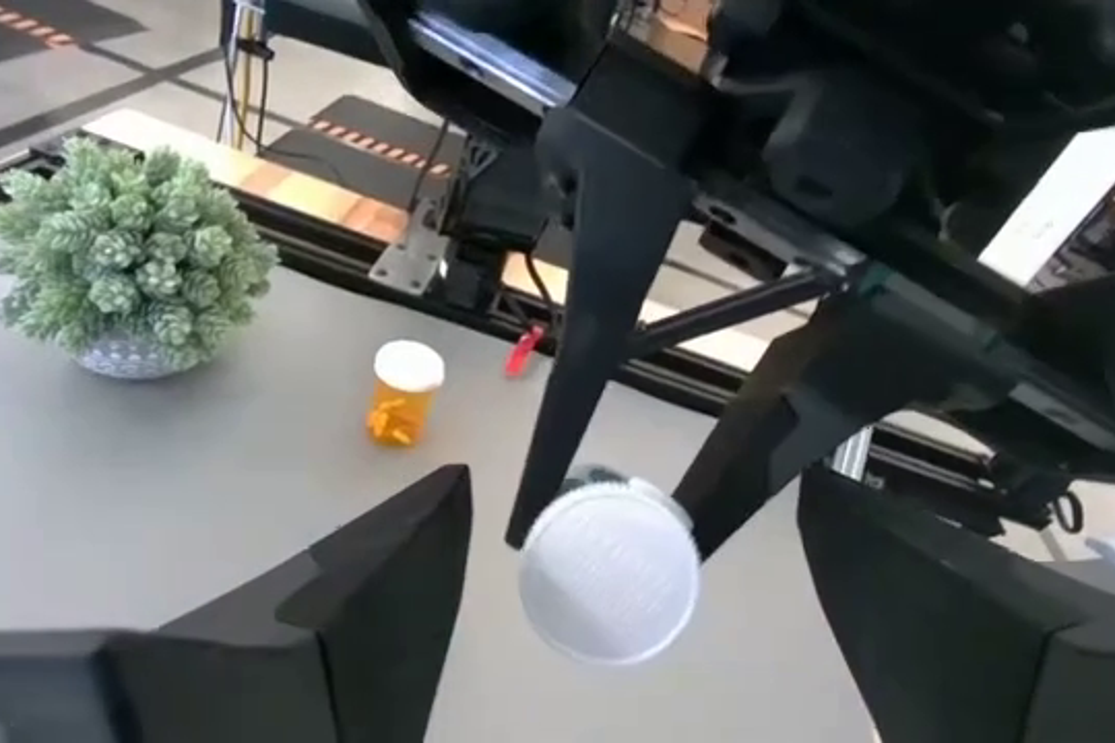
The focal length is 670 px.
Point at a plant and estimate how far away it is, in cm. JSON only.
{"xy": [139, 259], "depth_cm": 37.0}
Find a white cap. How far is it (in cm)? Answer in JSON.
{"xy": [409, 362], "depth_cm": 45.4}
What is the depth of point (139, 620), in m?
0.33
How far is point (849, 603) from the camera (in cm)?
9.0
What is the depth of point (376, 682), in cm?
7.0
